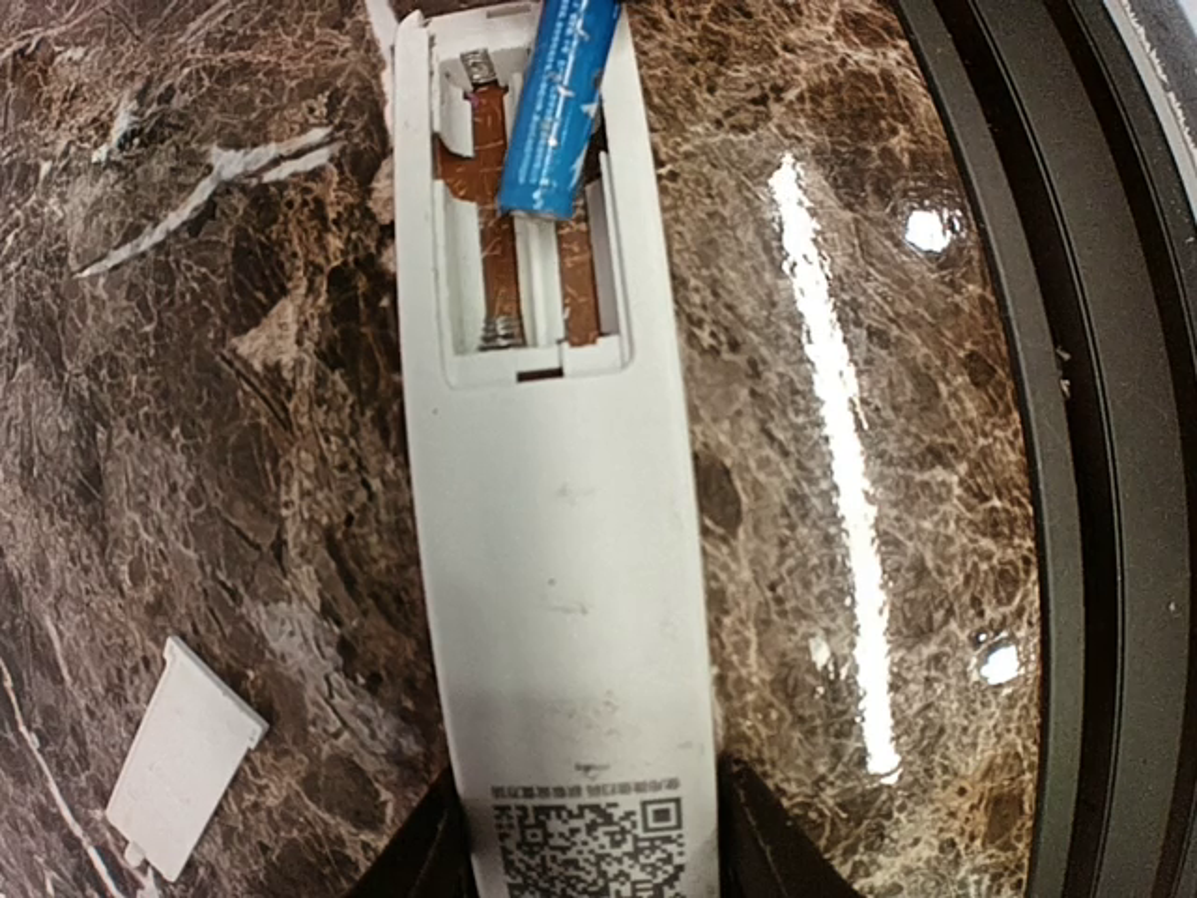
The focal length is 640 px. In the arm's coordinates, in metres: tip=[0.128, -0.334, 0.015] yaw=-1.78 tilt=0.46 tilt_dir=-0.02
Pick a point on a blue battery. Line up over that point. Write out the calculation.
Blue battery: pixel (575, 36)
Spot straight below the gripper: (598, 791)
Gap right in the image ≈ 0.001 m
Gap up in the image ≈ 0.109 m
Image right, in the arm's axes = (cos(yaw), sin(yaw)) = (cos(-1.78), sin(-1.78)) = (-0.208, -0.978)
Image up, in the arm's axes = (-sin(yaw), cos(yaw)) = (0.978, -0.208)
Move = gap right * image right + gap up * image up = 0.001 * (-0.208, -0.978) + 0.109 * (0.978, -0.208) = (0.106, -0.024) m
Goal = tip + move = (0.128, -0.334) + (0.106, -0.024) = (0.234, -0.358) m
Length of the move = sqrt(0.106^2 + (-0.024)^2) = 0.109 m
Lined up already (within 0.02 m)? 0.109 >= 0.02, so no
